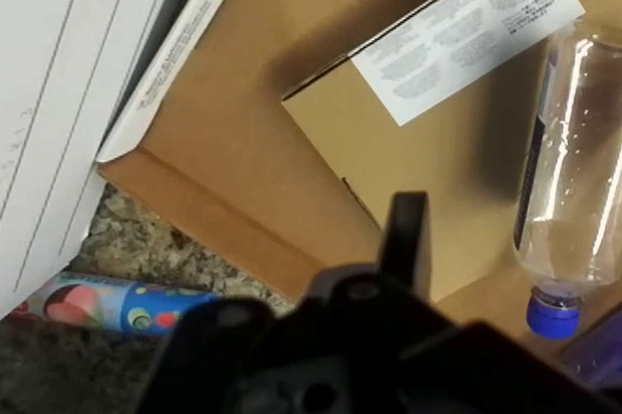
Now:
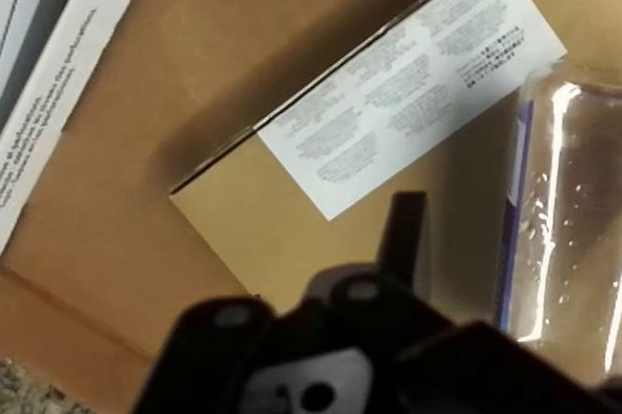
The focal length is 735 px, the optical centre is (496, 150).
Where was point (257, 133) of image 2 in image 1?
[350, 59]
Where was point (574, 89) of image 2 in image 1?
[588, 43]
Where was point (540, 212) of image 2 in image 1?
[557, 128]
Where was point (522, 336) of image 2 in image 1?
[537, 216]
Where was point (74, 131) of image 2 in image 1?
[202, 49]
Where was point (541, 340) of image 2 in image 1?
[551, 220]
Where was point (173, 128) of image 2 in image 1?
[279, 50]
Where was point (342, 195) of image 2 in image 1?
[411, 108]
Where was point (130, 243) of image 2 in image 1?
[242, 135]
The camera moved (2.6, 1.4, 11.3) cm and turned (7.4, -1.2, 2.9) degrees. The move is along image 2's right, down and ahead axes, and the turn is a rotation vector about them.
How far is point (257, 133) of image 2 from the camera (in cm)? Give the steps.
Match in image 1: (350, 59)
Lens distortion: small
Corrected for the turn = (350, 59) rotated by (-7.4, 1.2, -2.9) degrees = (365, 162)
Parallax in x = 365 − 257 = 108 px
Pixels from centre = 365 − 496 = -131 px
Depth = (focal length × move right − pixels from centre × move ahead) / parallax = (735 × 2.6 − (-131) × 11.3) / 108 = (1911 − (-1480.3)) / 108 = 3391.3 / 108 = 31.4 cm
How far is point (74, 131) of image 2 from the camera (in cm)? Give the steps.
Match in image 1: (202, 49)
Lens distortion: small
Corrected for the turn = (202, 49) rotated by (-7.4, 1.2, -2.9) degrees = (220, 159)
Parallax in x = 220 − 74 = 146 px
Pixels from centre = 220 − 496 = -276 px
Depth = (focal length × move right − pixels from centre × move ahead) / parallax = (735 × 2.6 − (-276) × 11.3) / 146 = (1911 − (-3118.8)) / 146 = 5029.8 / 146 = 34.5 cm
